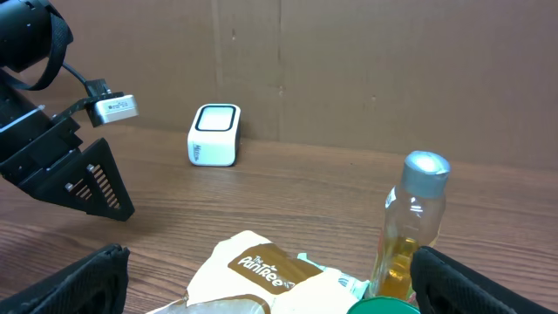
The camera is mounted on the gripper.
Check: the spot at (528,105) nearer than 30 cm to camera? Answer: No
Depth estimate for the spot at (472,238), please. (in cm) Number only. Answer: 36.4
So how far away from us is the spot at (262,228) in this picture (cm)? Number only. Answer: 38.2
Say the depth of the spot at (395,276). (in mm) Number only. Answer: 229
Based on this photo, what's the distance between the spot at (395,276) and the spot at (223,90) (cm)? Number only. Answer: 53.0
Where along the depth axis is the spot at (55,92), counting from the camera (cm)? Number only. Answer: 81.7
